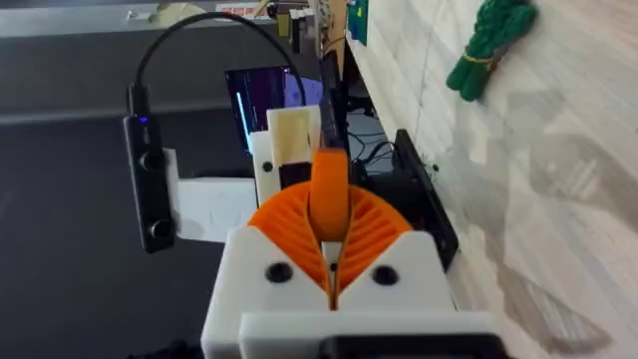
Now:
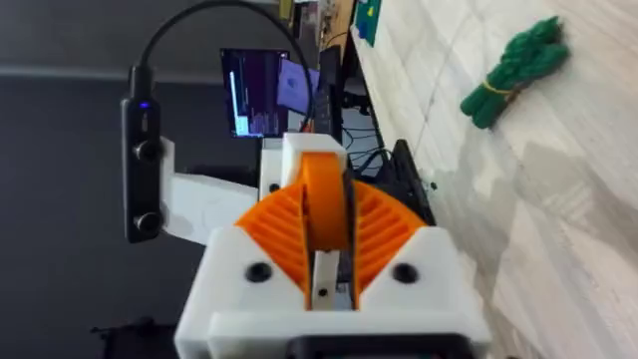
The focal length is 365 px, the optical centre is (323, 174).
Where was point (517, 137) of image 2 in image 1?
[503, 102]
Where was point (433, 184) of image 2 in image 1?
[434, 167]
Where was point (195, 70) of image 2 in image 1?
[204, 96]
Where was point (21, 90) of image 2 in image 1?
[43, 135]
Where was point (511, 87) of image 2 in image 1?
[490, 54]
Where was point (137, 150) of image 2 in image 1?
[141, 161]
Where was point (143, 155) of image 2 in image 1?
[147, 165]
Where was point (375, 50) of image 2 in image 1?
[368, 49]
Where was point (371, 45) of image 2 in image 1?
[364, 45]
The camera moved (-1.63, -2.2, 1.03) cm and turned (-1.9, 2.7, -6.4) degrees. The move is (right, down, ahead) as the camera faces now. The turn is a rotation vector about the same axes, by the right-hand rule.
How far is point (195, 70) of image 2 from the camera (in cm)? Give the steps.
Match in image 1: (204, 96)
Lens distortion: small
Corrected for the turn = (204, 96) rotated by (1.9, -2.7, 6.4) degrees = (194, 68)
Disparity in y = 68 - 70 = -2 px, too small to triangulate
Depth ≈ 346.5 cm
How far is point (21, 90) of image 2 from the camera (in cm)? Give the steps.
Match in image 1: (43, 135)
Lens distortion: small
Corrected for the turn = (43, 135) rotated by (1.9, -2.7, 6.4) degrees = (20, 88)
Disparity in y = 88 - 90 = -2 px, too small to triangulate
Depth ≈ 289.7 cm
